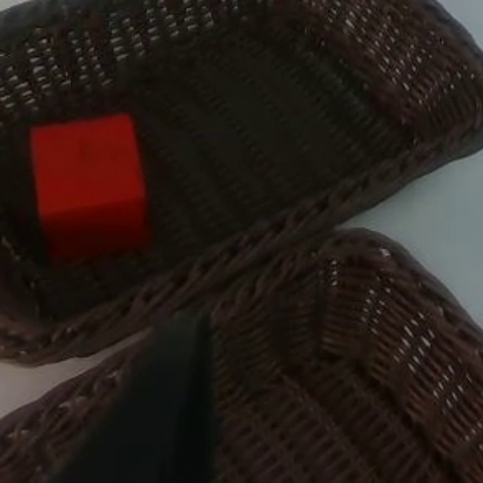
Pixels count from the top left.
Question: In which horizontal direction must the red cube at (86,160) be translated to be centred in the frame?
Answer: right

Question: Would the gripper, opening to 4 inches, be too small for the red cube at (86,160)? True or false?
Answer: false

